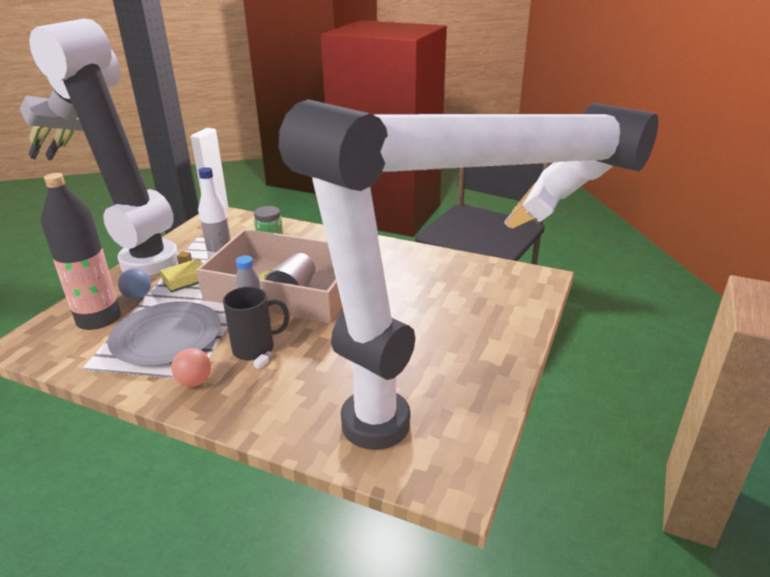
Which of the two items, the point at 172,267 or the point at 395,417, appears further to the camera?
the point at 172,267

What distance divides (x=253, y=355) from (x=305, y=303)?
0.521ft

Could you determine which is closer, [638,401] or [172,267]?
[172,267]

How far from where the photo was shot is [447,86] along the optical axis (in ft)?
15.545

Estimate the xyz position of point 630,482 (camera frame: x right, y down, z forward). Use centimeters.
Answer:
(81.5, 64.7, 203.4)

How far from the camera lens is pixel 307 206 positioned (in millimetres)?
3943

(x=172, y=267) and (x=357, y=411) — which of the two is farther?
(x=172, y=267)

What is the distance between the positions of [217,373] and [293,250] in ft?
1.327

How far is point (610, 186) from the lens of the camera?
12.503ft

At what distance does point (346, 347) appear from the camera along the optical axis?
0.883 m

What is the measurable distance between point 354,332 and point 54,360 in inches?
25.66

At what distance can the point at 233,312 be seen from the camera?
1088 mm

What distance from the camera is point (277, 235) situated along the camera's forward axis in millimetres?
1412

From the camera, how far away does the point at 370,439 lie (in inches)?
36.79

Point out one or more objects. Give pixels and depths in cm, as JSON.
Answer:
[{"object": "ball", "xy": [191, 367], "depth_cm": 104.2}, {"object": "plate", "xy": [163, 332], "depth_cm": 121.2}]

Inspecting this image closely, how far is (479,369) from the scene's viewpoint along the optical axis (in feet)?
3.652

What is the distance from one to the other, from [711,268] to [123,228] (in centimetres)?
276.4

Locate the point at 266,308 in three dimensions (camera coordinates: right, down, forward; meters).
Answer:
(-0.216, 0.037, 1.118)
